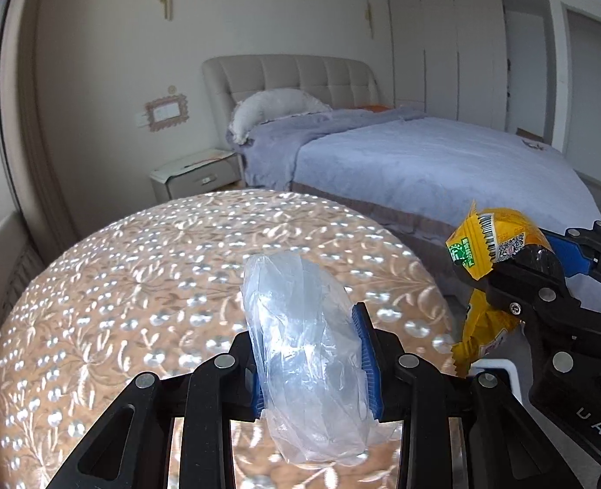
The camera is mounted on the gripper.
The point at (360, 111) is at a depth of 1.9 m.
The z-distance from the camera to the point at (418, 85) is 2.7 m.
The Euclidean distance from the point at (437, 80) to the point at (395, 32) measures 0.9 m.
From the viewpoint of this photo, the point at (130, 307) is 0.3 m away.
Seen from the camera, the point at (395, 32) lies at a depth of 2.5 m.
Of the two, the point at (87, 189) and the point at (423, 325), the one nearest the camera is the point at (423, 325).
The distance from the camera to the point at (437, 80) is 2.5 m.
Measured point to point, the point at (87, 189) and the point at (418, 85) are 3.5 m apart.
